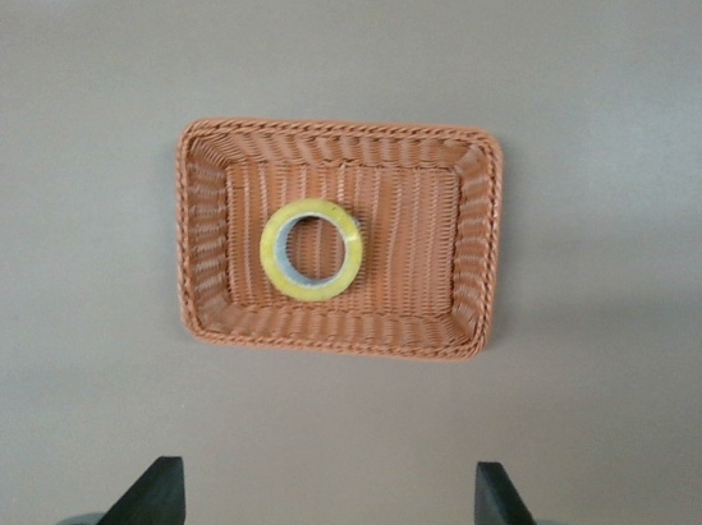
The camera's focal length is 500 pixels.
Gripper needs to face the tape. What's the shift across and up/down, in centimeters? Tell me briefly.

8.9 cm left and 8.4 cm up.

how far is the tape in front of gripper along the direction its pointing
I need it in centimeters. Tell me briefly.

Close to 39.5 cm.

